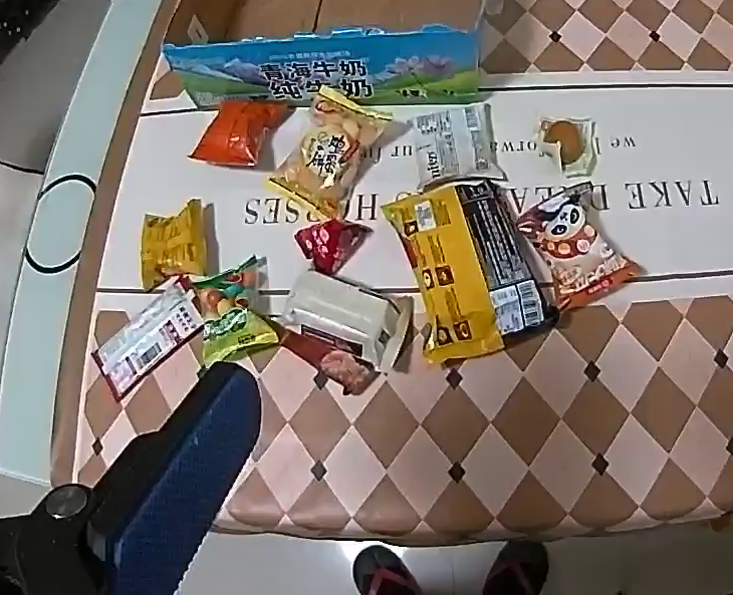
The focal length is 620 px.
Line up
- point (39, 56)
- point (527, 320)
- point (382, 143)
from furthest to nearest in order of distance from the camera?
point (39, 56)
point (382, 143)
point (527, 320)

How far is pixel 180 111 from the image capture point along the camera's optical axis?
2.229ft

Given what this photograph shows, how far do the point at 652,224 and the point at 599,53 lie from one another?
8.29 inches

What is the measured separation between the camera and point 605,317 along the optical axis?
50.5 centimetres

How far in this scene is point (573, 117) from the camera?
57.5 centimetres

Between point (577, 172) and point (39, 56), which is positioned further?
point (39, 56)

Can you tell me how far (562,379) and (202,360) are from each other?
324 mm

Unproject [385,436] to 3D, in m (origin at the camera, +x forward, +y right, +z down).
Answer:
(0.515, 0.012, 0.117)

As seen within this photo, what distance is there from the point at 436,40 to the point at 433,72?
0.147 feet

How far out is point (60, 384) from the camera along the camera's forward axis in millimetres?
596

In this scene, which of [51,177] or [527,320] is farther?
[51,177]

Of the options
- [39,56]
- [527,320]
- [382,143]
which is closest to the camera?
[527,320]

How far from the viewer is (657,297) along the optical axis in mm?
501

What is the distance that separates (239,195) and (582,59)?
15.33 inches

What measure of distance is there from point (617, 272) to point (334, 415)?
0.27 meters

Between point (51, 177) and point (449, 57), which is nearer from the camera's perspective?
point (449, 57)

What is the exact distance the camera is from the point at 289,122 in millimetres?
639

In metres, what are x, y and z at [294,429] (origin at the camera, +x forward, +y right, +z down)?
(0.533, -0.065, 0.115)

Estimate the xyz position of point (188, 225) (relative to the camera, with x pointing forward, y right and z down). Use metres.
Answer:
(0.596, -0.178, -0.065)

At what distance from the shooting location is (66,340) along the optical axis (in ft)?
2.00

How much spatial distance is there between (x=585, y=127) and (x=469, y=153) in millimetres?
123

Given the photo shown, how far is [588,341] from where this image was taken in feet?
1.65

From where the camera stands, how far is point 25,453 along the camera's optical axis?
582mm
